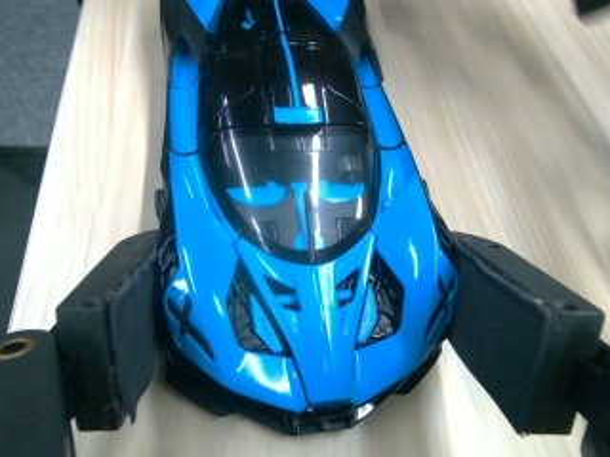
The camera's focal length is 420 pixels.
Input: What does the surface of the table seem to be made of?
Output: Light wood or wood laminate
Input: What depth does the camera see the spot at <254, 212> at? Round it.
Output: Around 3 in.
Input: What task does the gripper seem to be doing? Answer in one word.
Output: Grasping
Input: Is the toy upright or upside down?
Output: The toy is upright, with its roof facing up.
